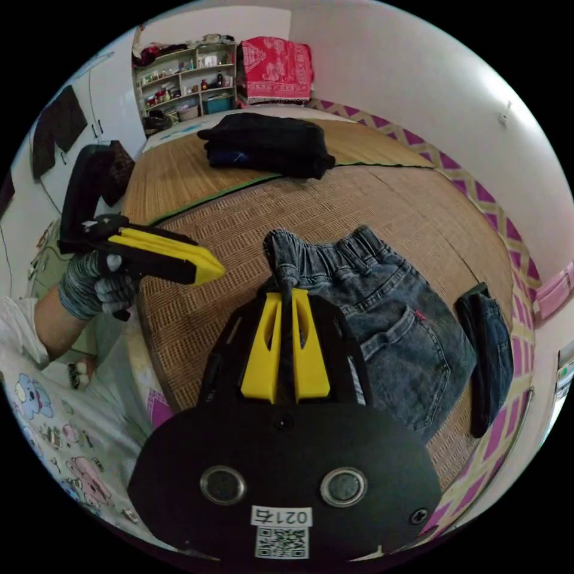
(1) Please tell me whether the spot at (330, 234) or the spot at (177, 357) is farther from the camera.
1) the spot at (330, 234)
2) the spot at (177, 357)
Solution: 1) the spot at (330, 234)
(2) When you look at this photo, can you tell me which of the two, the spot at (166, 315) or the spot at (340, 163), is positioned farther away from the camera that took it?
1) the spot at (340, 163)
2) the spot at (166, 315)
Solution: 1) the spot at (340, 163)
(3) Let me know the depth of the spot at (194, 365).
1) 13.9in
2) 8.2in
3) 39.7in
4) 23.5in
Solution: 2) 8.2in
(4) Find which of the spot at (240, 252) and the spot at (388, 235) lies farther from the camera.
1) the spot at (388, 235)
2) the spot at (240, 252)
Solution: 1) the spot at (388, 235)
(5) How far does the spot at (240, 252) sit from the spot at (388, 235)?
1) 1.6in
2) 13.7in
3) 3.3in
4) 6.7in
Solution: 2) 13.7in
